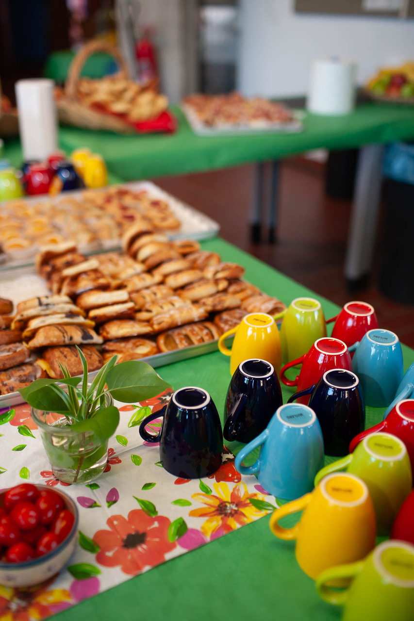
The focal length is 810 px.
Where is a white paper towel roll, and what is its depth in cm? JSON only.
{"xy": [37, 118], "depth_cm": 200.1}
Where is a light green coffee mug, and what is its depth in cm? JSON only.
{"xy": [379, 475], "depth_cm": 81.3}
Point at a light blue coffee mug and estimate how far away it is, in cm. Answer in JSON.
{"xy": [287, 452], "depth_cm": 86.3}
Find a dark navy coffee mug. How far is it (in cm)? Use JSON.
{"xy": [188, 434], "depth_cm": 89.1}
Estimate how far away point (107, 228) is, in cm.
152.7
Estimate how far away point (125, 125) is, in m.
2.26
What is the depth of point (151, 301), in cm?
124.6
